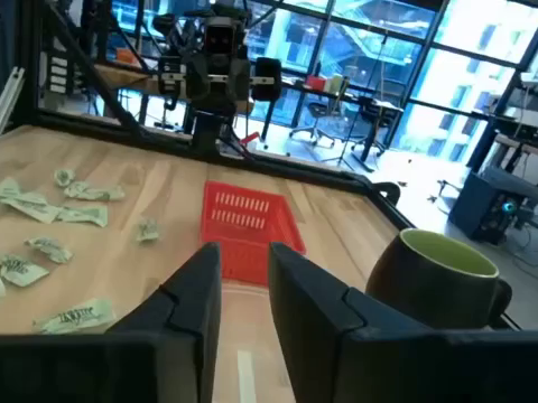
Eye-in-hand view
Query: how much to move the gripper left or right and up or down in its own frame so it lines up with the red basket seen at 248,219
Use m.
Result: right: 0.031 m; down: 0.151 m
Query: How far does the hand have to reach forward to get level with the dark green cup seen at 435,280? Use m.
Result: 0.168 m
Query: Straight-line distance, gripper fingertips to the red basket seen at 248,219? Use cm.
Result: 40.8 cm
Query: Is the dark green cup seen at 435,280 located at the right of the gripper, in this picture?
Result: yes
